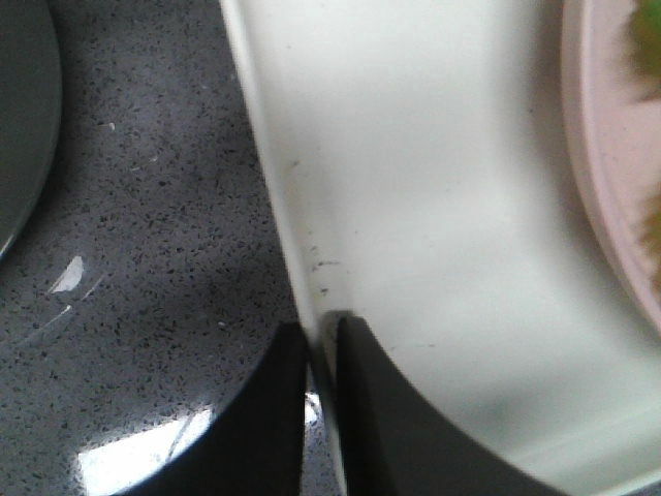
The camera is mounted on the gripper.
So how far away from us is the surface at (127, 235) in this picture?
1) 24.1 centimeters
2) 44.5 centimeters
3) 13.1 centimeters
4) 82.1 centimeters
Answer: 1
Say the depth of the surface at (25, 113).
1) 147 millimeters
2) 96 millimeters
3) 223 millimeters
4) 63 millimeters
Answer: 3
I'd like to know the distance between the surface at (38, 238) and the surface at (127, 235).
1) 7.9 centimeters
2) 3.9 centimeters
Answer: 2
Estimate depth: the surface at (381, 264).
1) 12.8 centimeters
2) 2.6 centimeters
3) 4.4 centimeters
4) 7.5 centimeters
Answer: 1
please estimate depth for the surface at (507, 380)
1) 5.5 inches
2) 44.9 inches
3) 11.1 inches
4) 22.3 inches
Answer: 1
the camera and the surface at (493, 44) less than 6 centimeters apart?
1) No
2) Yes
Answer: 1
